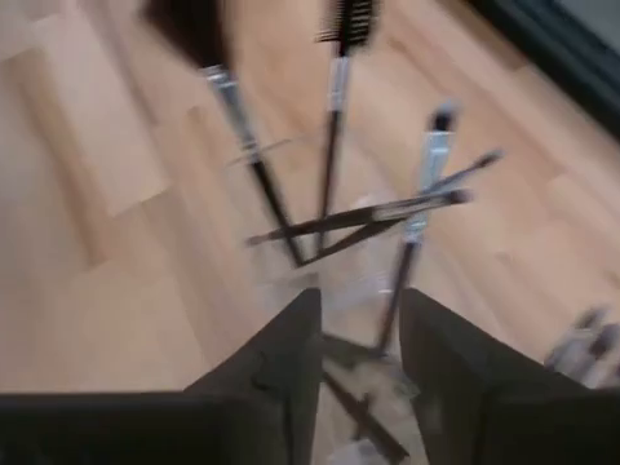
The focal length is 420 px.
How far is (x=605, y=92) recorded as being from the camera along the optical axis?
0.807ft

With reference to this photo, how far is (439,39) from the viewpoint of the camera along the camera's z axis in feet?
0.97

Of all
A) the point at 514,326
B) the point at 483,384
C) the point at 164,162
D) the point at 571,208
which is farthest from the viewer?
the point at 164,162

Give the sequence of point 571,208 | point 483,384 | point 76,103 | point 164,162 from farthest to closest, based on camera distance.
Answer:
point 76,103 > point 164,162 > point 571,208 > point 483,384

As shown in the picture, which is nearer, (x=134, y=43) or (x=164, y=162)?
(x=164, y=162)

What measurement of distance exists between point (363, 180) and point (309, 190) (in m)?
0.03

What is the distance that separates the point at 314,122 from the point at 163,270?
133mm

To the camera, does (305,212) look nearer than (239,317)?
No

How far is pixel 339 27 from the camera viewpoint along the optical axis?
0.16 m

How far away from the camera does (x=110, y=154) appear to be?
0.28m

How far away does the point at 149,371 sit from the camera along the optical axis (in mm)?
223

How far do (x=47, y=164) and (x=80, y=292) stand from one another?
0.323 ft

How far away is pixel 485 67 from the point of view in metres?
0.28

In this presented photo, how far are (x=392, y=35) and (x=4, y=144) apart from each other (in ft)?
0.93

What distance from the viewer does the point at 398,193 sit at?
0.25 meters

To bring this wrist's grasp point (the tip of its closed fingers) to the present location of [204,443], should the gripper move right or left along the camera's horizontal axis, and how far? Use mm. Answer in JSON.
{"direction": "left", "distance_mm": 23}

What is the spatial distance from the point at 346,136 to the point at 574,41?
15.7 centimetres

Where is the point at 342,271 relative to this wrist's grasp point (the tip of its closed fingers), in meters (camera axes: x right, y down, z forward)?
(0.005, 0.003, 0.126)

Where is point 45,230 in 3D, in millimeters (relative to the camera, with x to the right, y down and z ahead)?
(-163, -1, 264)

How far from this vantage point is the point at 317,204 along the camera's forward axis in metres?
0.25

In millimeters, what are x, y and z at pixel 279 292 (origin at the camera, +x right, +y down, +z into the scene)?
(-17, 33, 234)

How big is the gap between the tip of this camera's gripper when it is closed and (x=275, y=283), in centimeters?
13.2

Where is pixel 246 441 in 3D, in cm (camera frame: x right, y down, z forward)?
(-0.5, 1.8, 3.6)

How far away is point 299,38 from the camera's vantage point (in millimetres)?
308

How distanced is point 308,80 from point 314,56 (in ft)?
0.07

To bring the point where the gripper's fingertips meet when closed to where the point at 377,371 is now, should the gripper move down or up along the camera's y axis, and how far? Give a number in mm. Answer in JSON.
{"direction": "down", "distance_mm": 51}

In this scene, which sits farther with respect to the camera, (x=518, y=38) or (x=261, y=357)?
(x=518, y=38)
